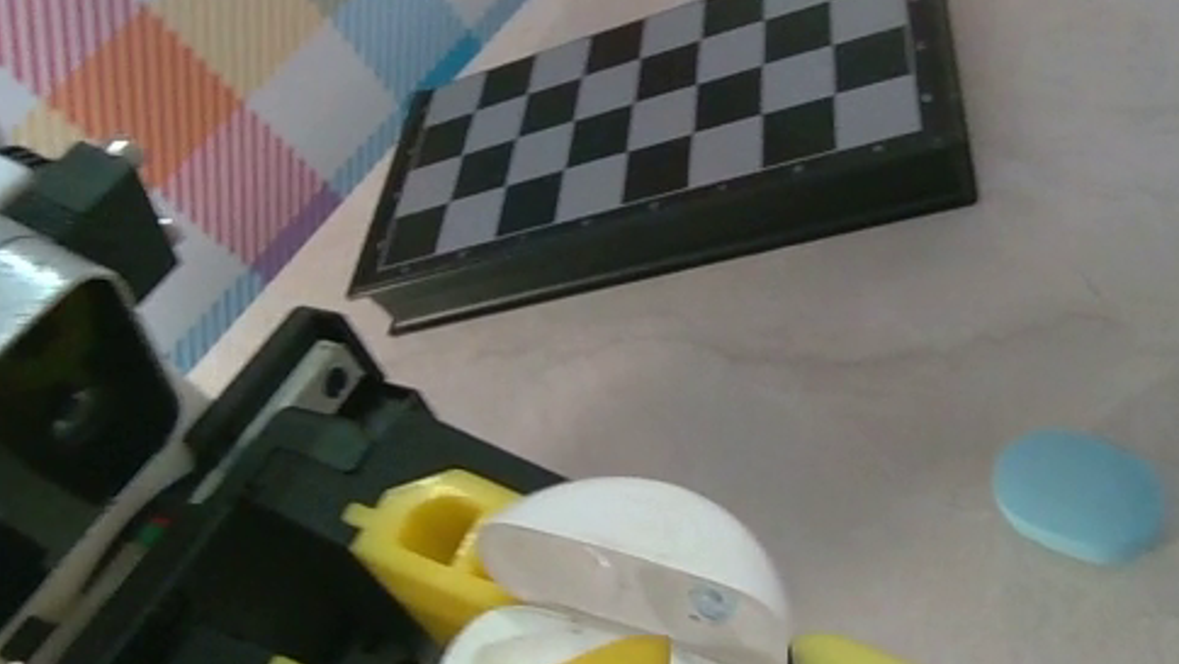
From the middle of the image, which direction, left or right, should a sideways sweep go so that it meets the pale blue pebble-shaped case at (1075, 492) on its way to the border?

right

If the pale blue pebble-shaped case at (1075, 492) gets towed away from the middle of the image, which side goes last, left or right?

left

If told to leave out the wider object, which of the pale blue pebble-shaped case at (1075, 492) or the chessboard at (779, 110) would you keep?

the pale blue pebble-shaped case

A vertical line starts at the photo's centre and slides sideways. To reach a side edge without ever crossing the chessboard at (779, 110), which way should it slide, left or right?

left

